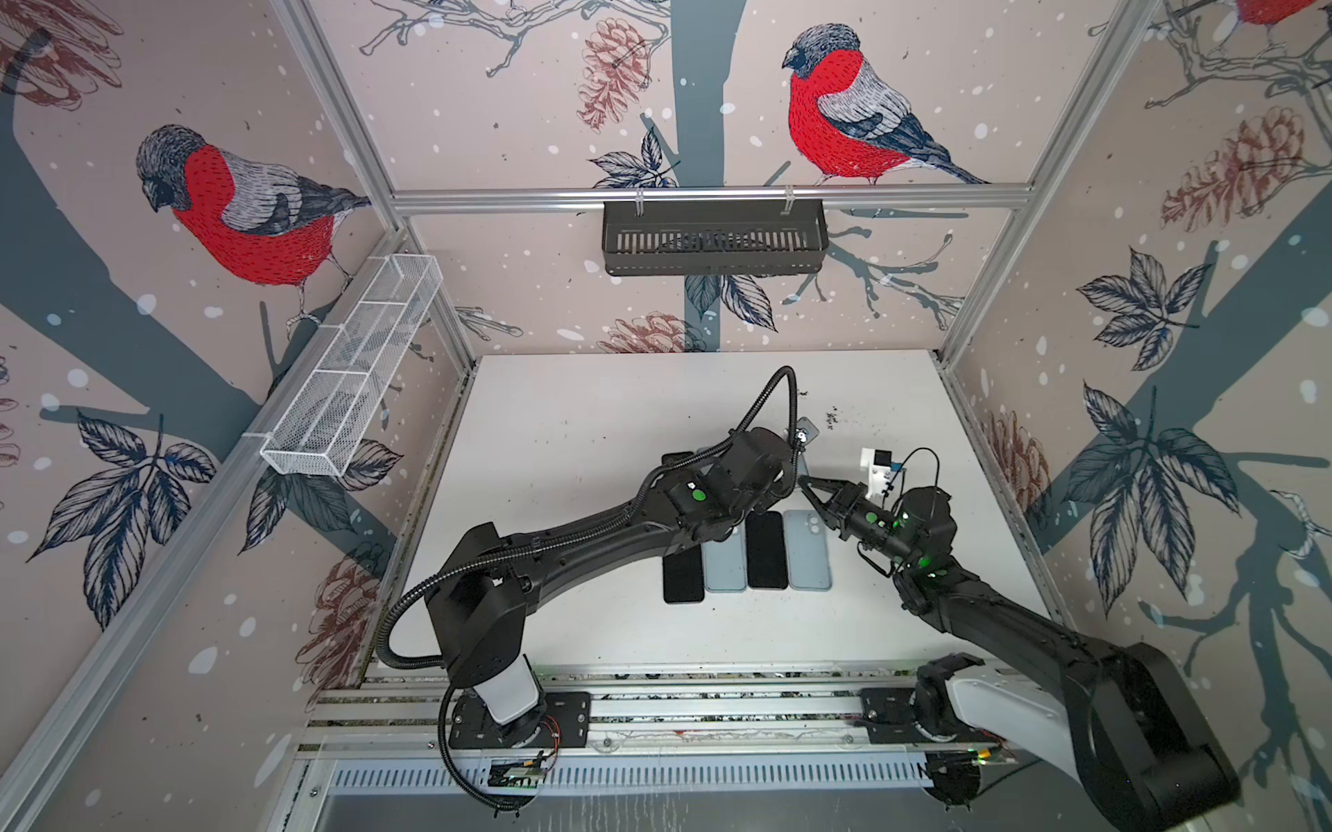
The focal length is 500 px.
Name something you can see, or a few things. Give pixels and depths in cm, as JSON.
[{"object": "aluminium mounting rail", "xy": [734, 701], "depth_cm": 77.3}]
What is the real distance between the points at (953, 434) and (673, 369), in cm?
65.2
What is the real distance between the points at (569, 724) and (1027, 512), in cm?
92.9
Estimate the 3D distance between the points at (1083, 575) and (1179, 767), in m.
0.53
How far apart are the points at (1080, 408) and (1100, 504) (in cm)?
15.8
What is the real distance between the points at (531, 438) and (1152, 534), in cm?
107.7
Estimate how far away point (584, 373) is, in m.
1.25
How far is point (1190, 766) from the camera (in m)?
0.41
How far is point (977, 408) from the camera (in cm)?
117.7
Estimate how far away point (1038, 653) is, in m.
0.49
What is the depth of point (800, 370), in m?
1.23
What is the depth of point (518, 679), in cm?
57.6
